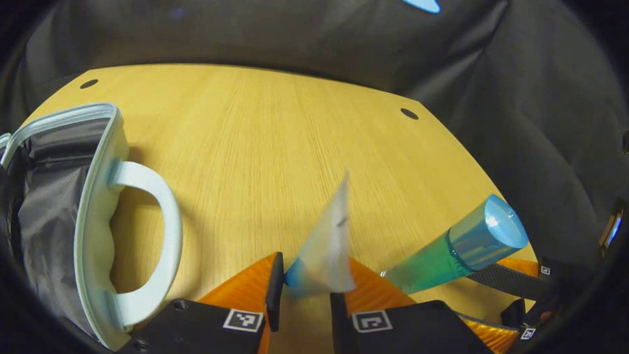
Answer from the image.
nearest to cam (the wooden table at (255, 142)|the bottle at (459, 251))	bottle
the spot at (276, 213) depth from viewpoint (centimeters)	21.0
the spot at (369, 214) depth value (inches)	9.4
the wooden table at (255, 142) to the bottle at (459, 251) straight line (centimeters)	26.0
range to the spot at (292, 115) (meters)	0.348
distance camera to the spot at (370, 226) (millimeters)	228
